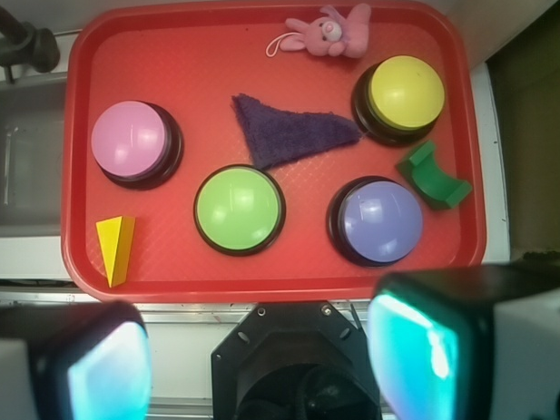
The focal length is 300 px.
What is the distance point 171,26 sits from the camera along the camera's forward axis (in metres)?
0.318

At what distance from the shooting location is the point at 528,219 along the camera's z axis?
0.307 metres

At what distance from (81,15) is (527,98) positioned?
19.43 inches

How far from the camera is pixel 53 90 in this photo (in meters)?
0.303

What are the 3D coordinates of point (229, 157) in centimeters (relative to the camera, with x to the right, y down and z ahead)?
(-5.2, -5.4, 30.4)

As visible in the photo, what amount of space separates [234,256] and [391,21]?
1.020ft

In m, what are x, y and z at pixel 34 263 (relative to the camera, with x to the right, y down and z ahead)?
(-0.255, 0.056, 0.285)

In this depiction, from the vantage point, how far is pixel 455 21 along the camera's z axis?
0.316 metres

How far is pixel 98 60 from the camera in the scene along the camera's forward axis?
308 millimetres

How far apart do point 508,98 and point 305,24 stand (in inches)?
9.48

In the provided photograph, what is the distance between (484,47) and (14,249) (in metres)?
0.531

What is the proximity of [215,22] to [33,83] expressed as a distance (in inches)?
8.57

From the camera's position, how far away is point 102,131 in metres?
0.267

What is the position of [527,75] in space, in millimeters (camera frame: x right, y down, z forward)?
(262, -142, 299)

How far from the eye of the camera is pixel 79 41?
295mm

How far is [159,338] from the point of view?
0.936 feet

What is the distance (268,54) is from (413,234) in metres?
0.234

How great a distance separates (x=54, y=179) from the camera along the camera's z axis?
0.294m
